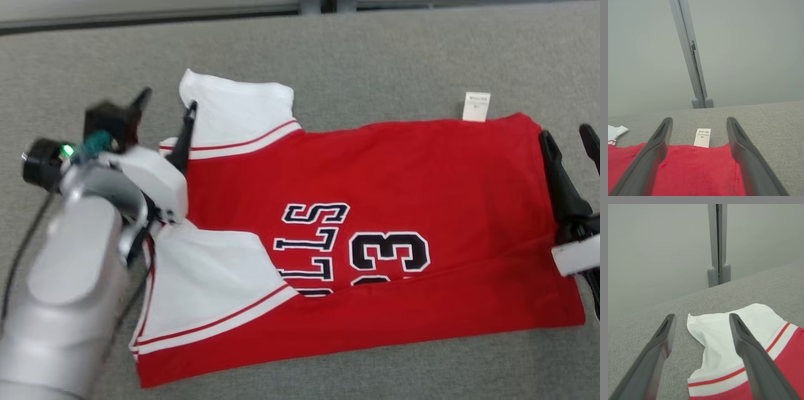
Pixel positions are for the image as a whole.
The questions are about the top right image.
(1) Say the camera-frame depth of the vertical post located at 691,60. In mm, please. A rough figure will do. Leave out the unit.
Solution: 607
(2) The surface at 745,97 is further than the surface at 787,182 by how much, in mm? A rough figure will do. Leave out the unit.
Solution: 482
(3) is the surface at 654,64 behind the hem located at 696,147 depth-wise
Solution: yes
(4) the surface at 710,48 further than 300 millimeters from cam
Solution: yes
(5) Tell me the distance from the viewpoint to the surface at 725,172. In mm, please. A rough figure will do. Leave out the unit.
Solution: 160
